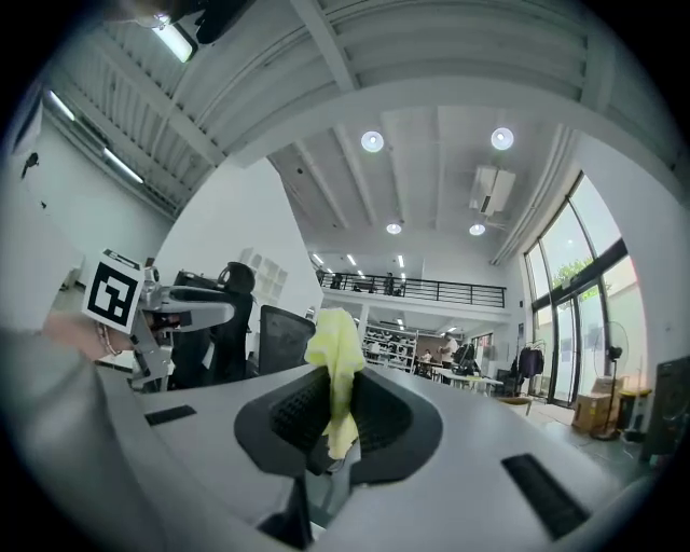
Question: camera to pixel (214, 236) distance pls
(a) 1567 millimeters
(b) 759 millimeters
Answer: a

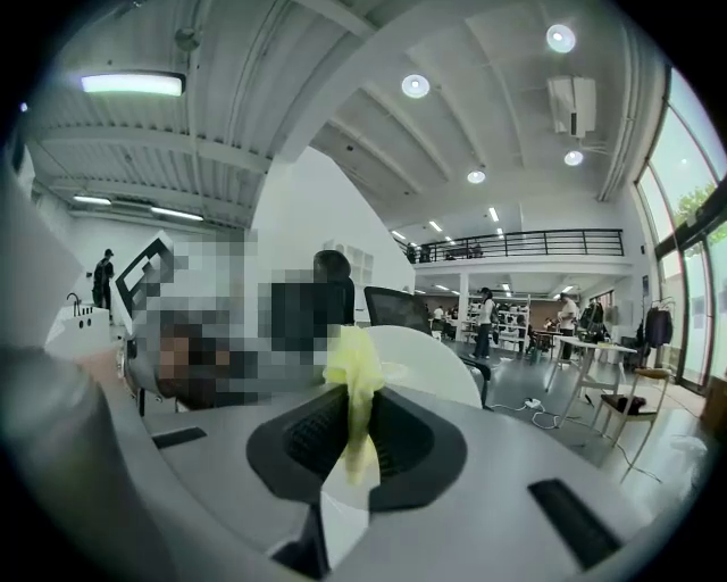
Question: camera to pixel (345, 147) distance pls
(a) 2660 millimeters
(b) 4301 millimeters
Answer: b

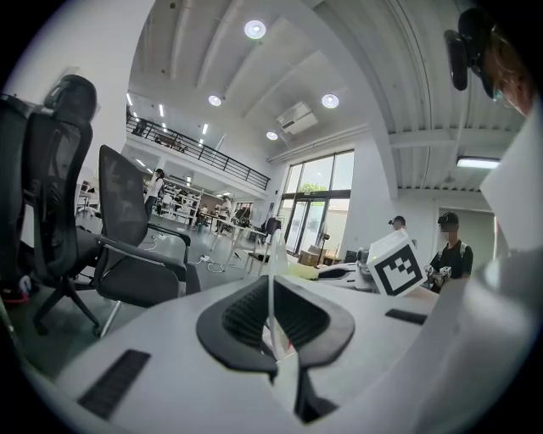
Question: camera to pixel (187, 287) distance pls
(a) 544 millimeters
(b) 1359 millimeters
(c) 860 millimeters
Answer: a

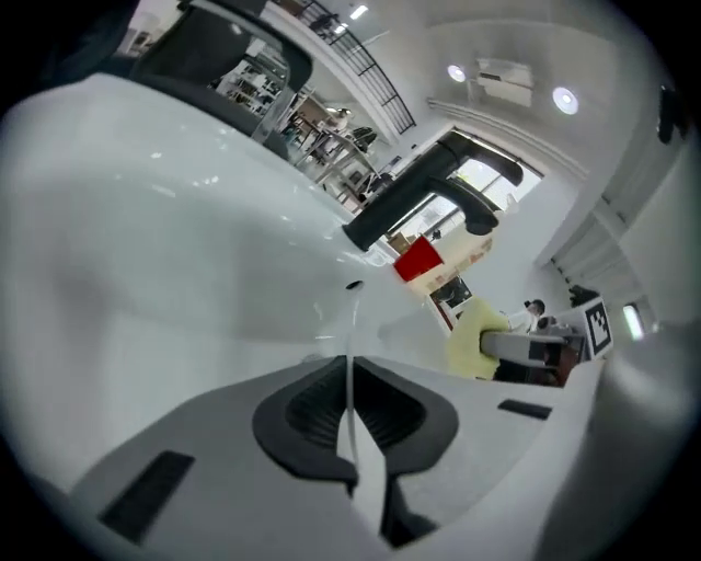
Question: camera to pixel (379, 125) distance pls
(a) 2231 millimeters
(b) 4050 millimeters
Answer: b

